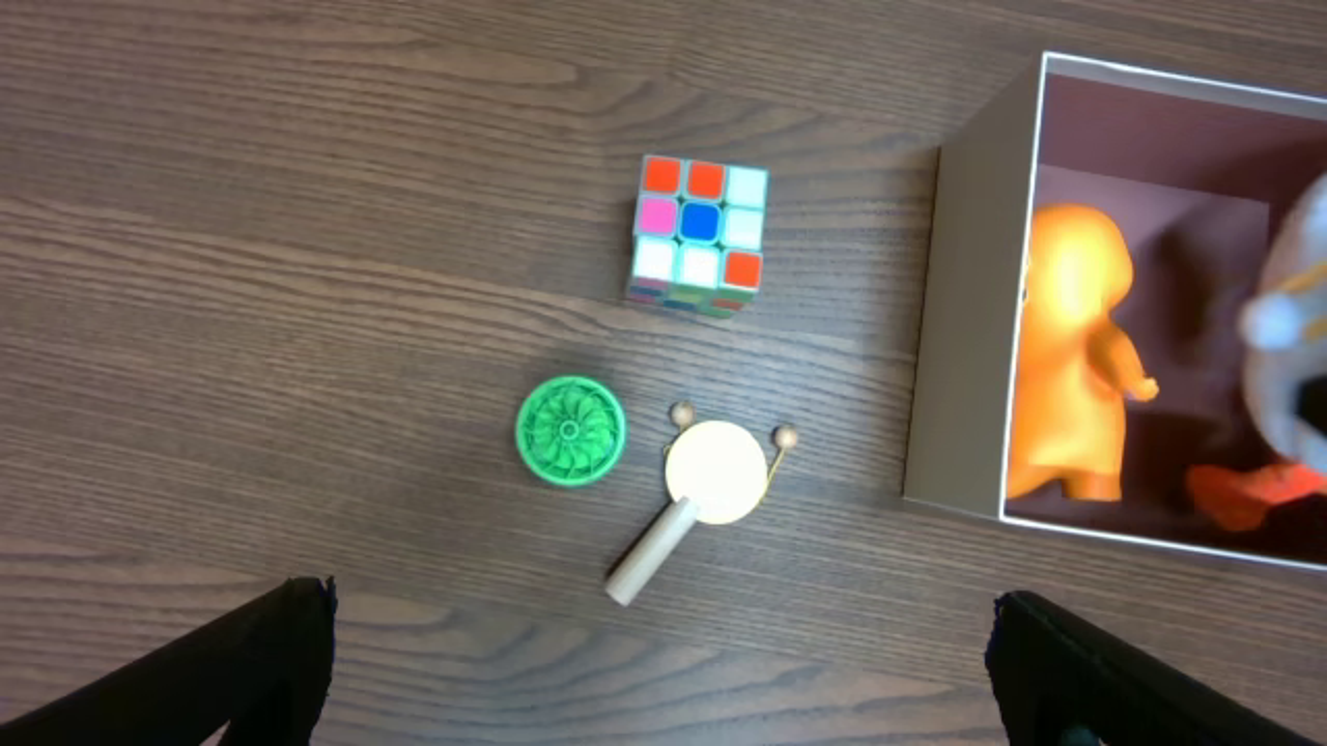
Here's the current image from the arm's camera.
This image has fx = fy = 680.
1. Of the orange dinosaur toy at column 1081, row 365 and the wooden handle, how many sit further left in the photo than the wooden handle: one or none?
None
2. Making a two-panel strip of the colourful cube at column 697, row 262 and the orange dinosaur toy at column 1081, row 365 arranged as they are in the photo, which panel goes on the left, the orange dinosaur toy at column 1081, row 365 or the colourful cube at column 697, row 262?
The colourful cube
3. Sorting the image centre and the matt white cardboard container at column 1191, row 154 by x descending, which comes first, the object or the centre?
The object
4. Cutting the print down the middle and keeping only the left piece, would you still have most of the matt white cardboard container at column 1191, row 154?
No
